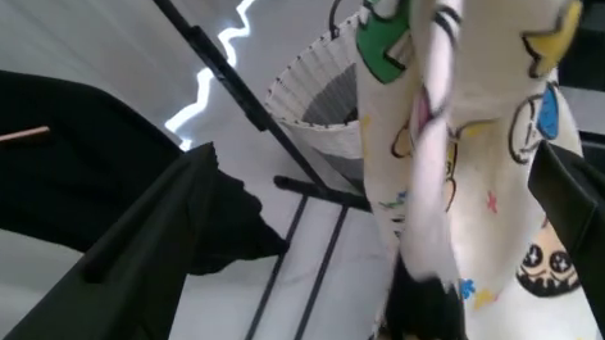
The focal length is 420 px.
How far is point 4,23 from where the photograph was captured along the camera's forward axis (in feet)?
3.547

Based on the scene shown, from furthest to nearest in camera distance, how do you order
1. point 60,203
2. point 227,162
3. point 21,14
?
point 227,162 → point 21,14 → point 60,203

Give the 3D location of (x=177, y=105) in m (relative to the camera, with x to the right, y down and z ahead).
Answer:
(-0.482, -0.253, 1.683)

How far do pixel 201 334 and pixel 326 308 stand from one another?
37.4 centimetres

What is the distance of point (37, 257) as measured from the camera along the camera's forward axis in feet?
4.170

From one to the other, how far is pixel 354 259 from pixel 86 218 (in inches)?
30.32

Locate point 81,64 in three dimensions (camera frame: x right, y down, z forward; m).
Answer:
(-0.655, -0.315, 1.301)

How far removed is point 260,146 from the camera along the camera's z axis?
1.473m

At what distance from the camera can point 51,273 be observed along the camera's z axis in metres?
1.305

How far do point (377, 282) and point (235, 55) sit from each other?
109.1 cm

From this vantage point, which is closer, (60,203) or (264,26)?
(60,203)

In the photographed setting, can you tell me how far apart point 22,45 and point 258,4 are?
94.7 cm

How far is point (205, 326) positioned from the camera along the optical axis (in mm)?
1240

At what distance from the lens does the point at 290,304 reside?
119.4 centimetres

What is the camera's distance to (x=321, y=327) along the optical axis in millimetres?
1140

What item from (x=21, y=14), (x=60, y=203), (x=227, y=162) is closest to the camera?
(x=60, y=203)

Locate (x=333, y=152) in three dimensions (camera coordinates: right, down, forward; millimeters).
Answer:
(78, -43, 981)

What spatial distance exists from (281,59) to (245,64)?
14.9 cm

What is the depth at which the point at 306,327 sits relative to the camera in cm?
115.1

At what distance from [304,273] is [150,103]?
33.79 inches

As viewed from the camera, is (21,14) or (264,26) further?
(264,26)

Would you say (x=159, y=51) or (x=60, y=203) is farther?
(x=159, y=51)

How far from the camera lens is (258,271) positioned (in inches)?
49.88
